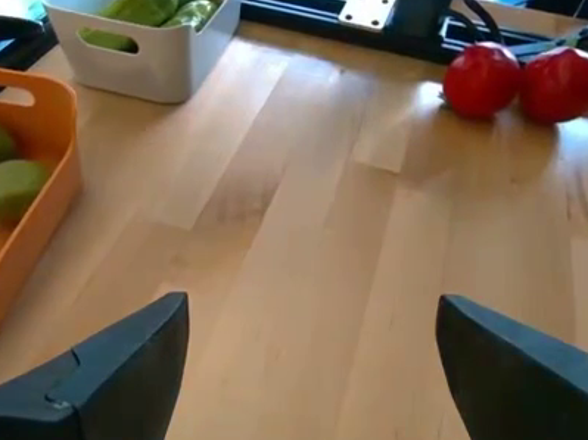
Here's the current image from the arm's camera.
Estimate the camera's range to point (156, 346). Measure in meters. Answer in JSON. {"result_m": 0.086}
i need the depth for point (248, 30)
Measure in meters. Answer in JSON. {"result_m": 0.543}
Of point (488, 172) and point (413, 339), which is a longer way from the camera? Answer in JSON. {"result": "point (488, 172)"}
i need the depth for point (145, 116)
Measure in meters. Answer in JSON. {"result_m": 0.432}
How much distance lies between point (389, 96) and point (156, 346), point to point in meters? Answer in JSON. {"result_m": 0.440}
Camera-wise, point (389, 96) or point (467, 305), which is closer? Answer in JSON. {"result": "point (467, 305)"}
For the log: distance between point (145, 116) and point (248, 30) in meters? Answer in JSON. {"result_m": 0.183}
